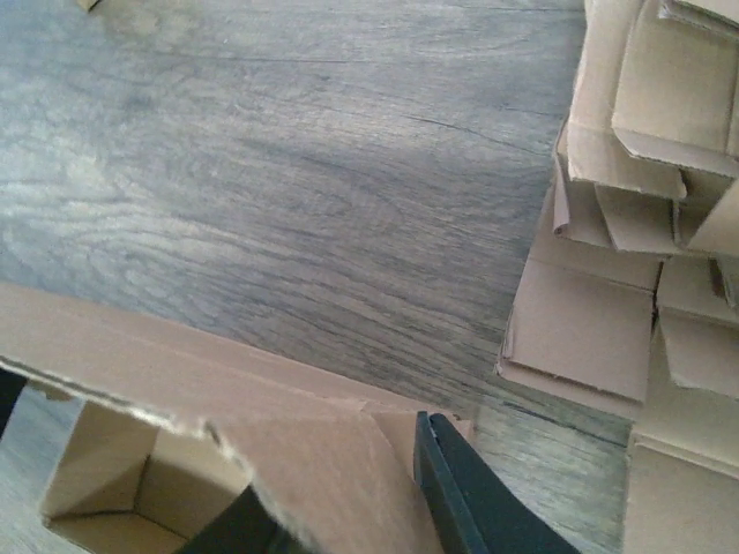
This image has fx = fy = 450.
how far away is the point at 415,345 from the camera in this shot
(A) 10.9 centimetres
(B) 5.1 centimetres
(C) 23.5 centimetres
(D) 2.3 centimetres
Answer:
C
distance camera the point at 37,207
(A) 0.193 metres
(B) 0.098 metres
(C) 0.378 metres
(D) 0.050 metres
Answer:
C
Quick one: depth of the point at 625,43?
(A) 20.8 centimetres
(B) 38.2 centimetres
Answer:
A
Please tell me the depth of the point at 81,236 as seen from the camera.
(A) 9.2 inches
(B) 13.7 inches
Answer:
B
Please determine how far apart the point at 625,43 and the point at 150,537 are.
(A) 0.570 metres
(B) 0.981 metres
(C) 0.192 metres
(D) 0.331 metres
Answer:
D
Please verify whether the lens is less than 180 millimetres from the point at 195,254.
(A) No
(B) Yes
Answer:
A
